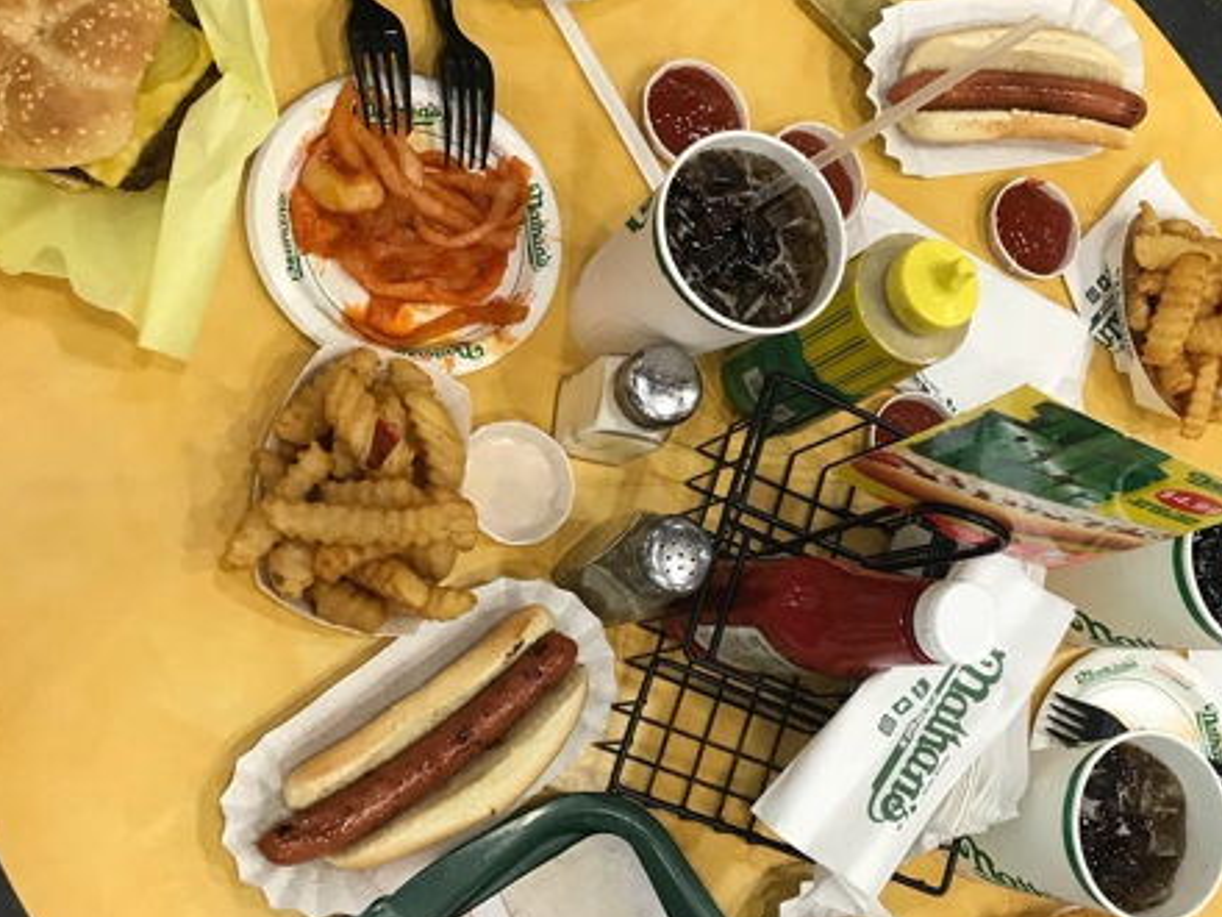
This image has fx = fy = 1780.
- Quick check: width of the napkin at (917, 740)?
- About 3.3 in.
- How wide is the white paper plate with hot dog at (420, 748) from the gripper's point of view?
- About 3.4 in.
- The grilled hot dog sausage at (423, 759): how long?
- About 6.1 in.
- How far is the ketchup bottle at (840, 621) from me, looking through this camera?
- About 28.7 in.
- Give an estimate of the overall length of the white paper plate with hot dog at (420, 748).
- About 7.3 in.
